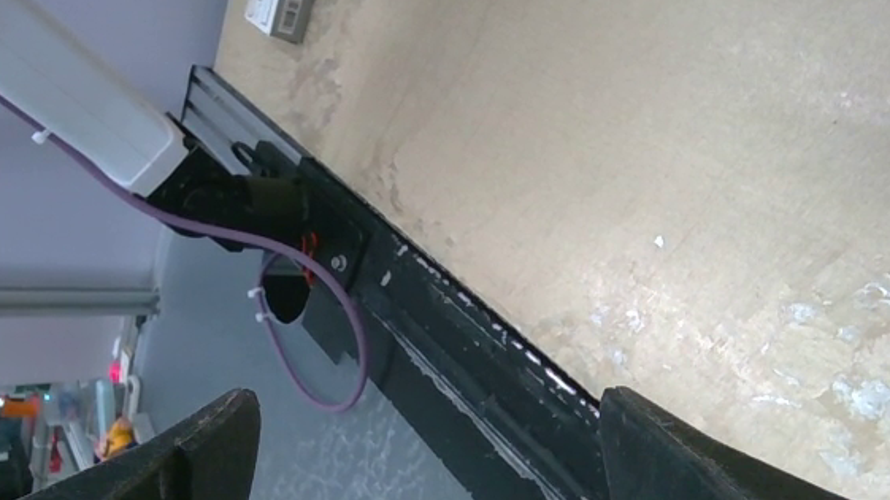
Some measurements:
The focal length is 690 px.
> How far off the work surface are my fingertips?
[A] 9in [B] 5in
[A]
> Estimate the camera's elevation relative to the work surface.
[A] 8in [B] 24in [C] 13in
[C]
